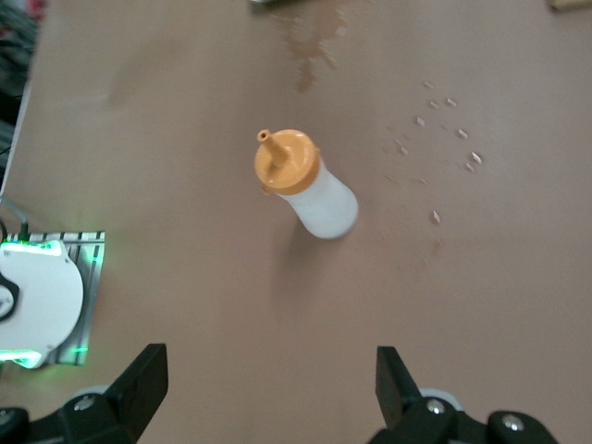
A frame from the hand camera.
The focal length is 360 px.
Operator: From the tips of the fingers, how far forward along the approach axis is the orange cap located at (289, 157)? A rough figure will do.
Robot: 14 cm
